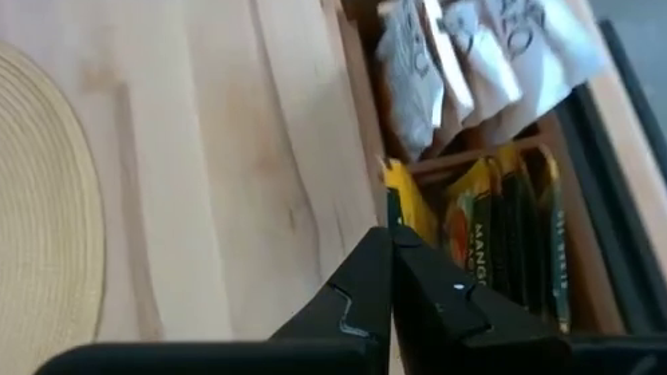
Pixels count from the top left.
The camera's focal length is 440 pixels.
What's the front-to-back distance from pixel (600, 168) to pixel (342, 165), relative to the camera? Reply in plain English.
Taking pixel (600, 168) as the reference, pixel (342, 165) is farther away by 5.1 cm.
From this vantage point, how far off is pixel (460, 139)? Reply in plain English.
The camera sees pixel (460, 139) at a depth of 16.4 cm.
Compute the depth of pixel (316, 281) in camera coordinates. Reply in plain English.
In this image, the depth of pixel (316, 281) is roughly 22.7 cm.
